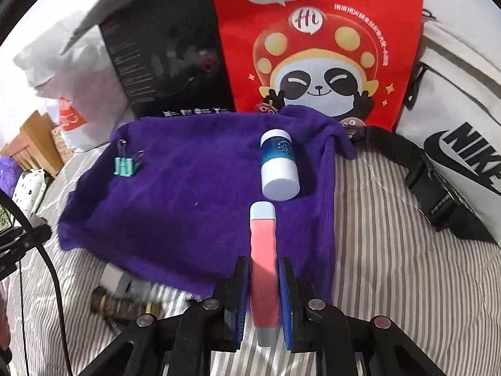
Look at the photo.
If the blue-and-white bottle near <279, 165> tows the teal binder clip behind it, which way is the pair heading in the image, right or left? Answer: right
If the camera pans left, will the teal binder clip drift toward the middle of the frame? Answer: yes
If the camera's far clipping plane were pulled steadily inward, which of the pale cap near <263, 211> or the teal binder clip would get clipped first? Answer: the teal binder clip
